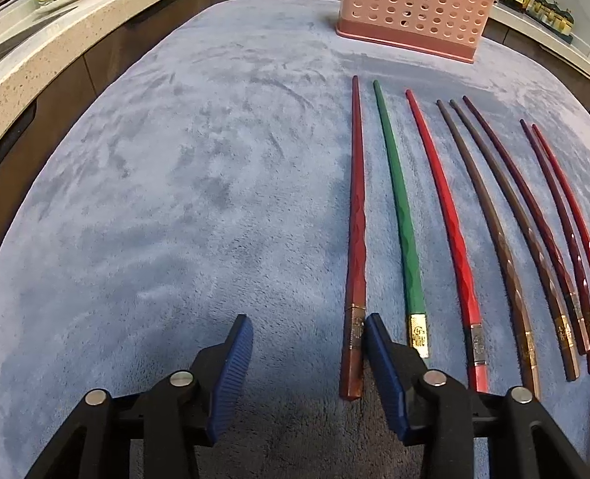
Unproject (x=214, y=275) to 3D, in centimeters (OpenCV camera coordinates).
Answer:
(-3.7, 1.6, 13.3)

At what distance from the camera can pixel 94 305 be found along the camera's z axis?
0.121 metres

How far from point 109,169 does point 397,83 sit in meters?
0.240

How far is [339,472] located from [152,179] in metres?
0.176

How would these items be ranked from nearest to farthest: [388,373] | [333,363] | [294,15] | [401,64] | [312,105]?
[388,373] < [333,363] < [312,105] < [401,64] < [294,15]

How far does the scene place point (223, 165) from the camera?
170 mm

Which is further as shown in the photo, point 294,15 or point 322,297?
point 294,15

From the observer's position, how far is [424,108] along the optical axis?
0.214 meters

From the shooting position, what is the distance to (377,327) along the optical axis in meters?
0.104

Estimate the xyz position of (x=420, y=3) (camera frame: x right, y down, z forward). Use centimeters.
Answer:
(13.6, -26.5, 23.9)

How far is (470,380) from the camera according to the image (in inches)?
4.21

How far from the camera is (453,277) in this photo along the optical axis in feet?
0.445

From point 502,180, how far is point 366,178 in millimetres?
102

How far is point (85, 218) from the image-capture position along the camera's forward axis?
147 mm

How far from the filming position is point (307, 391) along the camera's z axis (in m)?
0.108

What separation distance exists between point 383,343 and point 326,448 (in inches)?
1.93

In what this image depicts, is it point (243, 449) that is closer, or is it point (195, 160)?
point (243, 449)

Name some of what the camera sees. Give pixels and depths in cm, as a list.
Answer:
- pink perforated holder (409, 6): 24.6 cm
- dark red chopstick (355, 217): 15.0 cm
- green chopstick (398, 206): 15.5 cm
- blue-grey cloth (158, 197): 15.6 cm
